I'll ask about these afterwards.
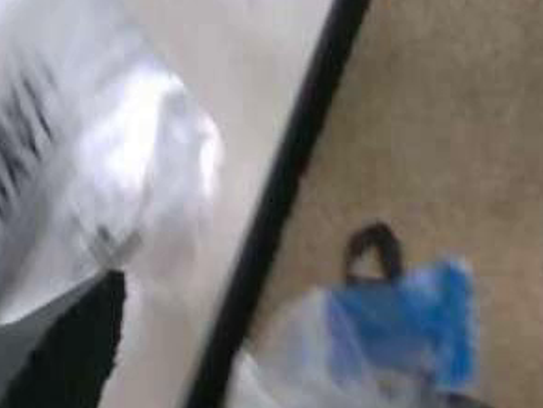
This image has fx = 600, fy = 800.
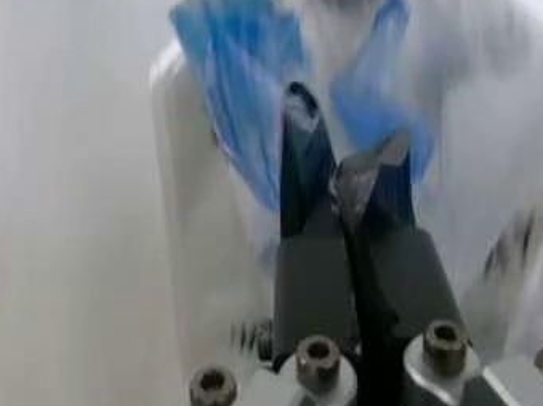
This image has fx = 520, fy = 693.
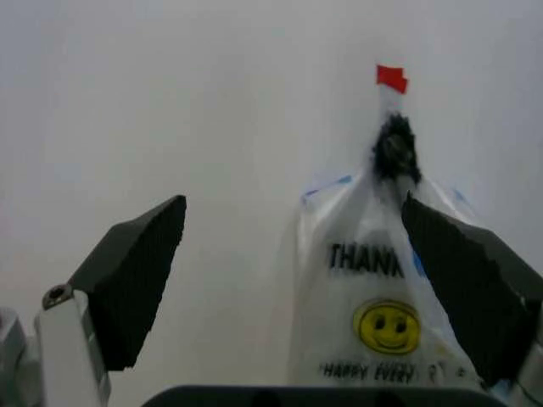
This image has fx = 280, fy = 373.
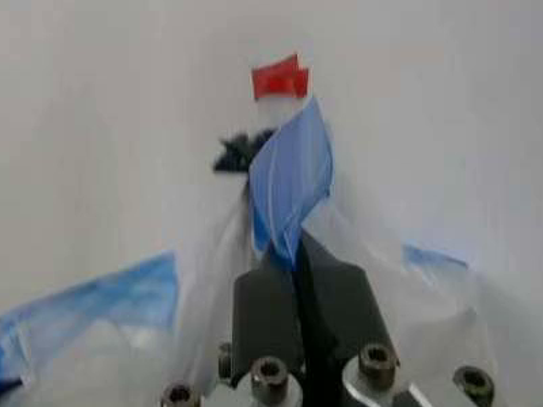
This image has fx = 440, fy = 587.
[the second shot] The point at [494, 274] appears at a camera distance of 0.346m.
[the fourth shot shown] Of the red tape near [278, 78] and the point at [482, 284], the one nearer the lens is the point at [482, 284].
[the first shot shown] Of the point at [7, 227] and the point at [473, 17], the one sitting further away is the point at [473, 17].
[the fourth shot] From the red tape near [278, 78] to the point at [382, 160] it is 0.122m.
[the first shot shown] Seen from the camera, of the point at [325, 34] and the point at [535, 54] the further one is the point at [325, 34].
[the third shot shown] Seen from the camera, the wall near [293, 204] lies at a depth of 0.461m.
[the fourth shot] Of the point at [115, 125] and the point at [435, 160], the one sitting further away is the point at [115, 125].
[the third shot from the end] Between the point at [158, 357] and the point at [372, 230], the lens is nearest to the point at [372, 230].
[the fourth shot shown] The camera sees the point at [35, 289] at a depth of 0.570m.
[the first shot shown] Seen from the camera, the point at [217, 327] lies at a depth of 0.583m.
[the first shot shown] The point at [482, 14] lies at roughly 0.641m from the camera.
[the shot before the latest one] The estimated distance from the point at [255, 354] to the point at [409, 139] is 0.368m.
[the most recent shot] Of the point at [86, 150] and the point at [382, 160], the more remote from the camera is the point at [86, 150].
